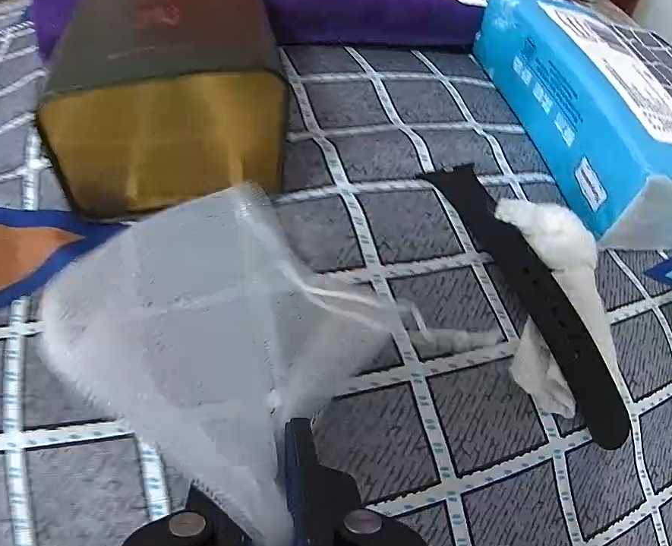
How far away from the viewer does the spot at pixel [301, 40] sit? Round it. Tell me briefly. Looks like 24 cm.
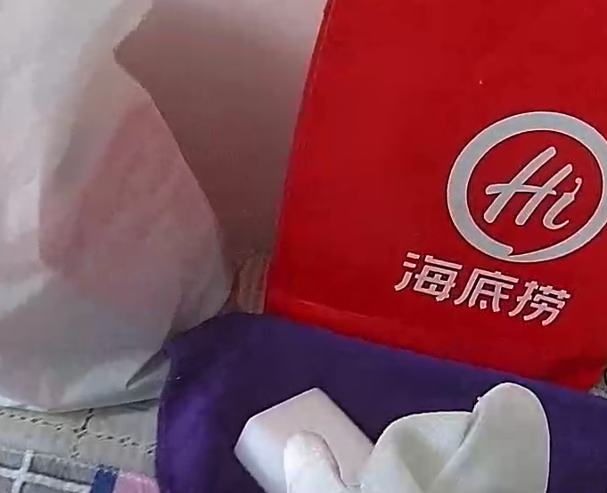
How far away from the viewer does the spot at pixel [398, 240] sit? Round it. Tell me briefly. Looks like 27 cm.
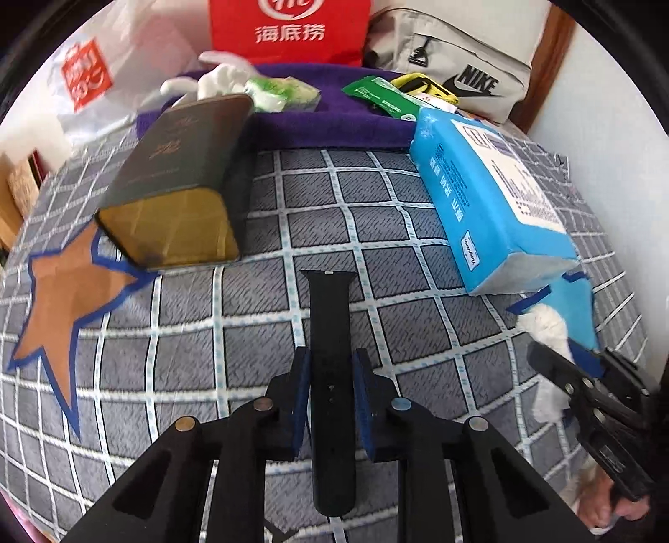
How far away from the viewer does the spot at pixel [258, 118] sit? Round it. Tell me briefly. Looks like 17 cm.
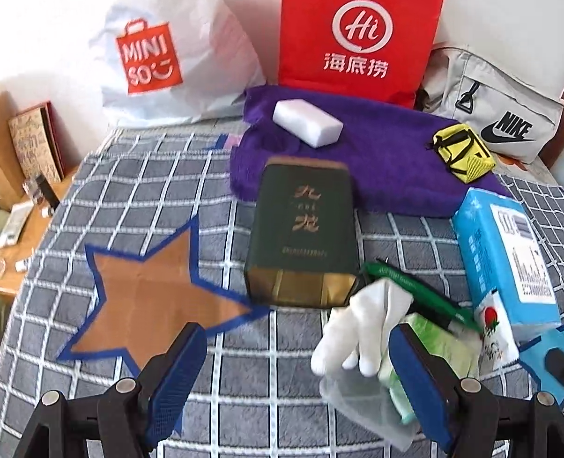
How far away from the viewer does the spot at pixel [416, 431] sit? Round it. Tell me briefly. Looks like 17 cm.
